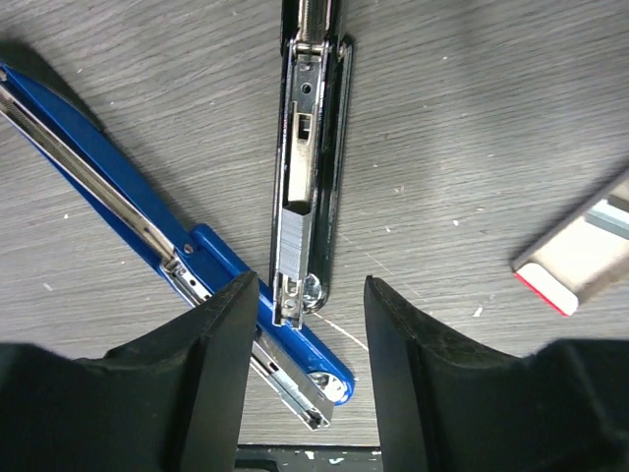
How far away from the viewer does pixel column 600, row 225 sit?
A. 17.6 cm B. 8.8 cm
A. 17.6 cm
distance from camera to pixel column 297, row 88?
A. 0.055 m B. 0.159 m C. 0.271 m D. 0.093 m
B. 0.159 m
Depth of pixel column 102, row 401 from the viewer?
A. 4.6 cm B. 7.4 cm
A. 4.6 cm
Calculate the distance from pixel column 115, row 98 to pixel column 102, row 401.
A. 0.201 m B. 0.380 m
A. 0.201 m
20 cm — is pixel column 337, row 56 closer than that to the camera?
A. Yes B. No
A. Yes
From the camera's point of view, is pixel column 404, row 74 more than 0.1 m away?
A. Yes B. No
A. Yes
